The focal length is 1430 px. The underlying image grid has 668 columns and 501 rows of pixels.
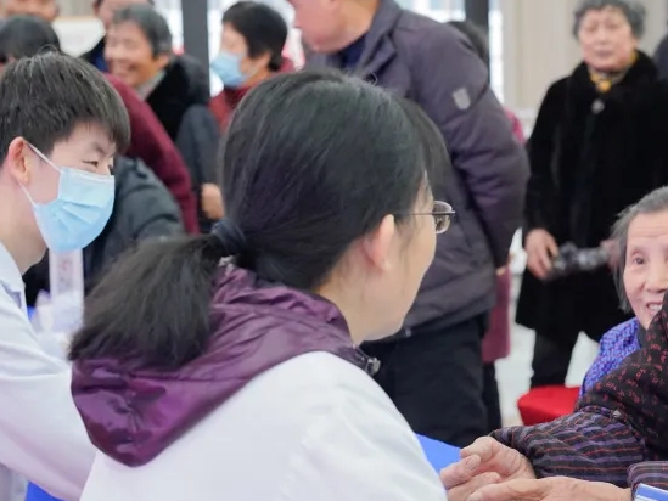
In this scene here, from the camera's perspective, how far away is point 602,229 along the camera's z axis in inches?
183

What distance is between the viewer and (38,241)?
7.25 feet

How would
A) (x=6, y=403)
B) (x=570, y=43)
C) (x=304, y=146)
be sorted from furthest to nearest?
(x=570, y=43) > (x=6, y=403) > (x=304, y=146)

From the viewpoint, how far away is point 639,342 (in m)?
2.63

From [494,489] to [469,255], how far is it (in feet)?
5.66

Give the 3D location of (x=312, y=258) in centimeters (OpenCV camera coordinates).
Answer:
(-2, 1, 135)

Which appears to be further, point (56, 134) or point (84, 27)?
point (84, 27)

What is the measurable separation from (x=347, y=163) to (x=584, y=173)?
3.42 metres

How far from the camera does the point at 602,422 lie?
6.77 feet

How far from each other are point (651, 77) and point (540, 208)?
0.56m

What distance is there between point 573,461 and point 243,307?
2.77ft

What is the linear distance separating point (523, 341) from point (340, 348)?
22.0 feet

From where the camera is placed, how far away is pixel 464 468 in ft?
6.26

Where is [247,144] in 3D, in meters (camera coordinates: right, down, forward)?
(-0.08, -0.10, 1.35)

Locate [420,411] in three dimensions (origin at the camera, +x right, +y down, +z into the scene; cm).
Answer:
(21, 39, 343)

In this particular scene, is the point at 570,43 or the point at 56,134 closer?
the point at 56,134

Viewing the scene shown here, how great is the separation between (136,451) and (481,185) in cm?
234

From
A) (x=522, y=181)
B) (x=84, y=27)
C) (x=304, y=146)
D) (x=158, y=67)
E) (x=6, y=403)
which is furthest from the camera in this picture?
(x=84, y=27)

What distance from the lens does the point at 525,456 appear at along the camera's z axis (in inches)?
77.9

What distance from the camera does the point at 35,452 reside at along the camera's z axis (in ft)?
6.18

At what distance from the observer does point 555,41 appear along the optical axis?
872cm

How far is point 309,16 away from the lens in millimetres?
3483

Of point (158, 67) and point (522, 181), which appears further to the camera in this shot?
point (158, 67)
